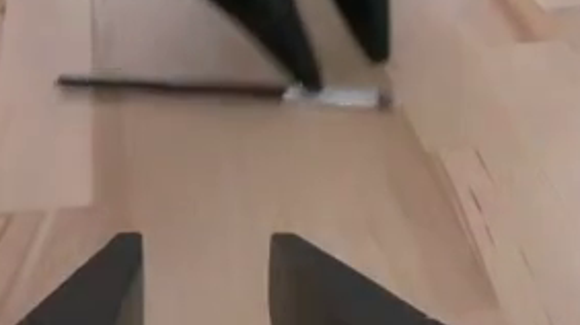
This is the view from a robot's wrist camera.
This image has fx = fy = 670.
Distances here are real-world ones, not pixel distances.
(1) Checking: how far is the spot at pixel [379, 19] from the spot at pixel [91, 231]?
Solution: Close to 15.7 cm.
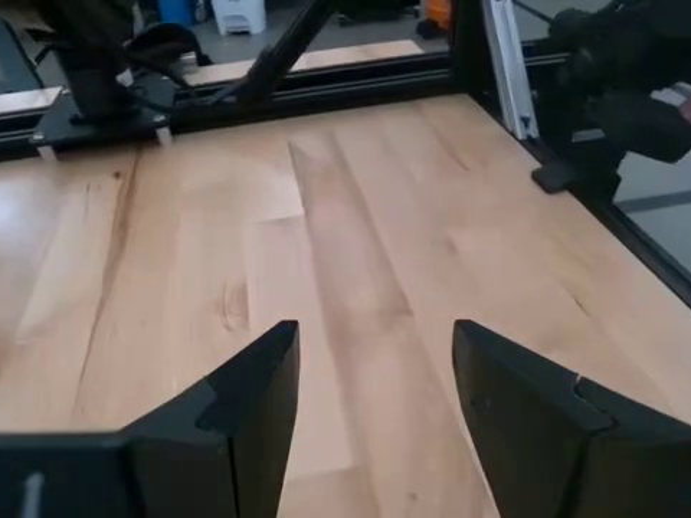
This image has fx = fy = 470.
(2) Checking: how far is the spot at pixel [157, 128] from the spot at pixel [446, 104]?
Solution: Close to 28.0 cm.
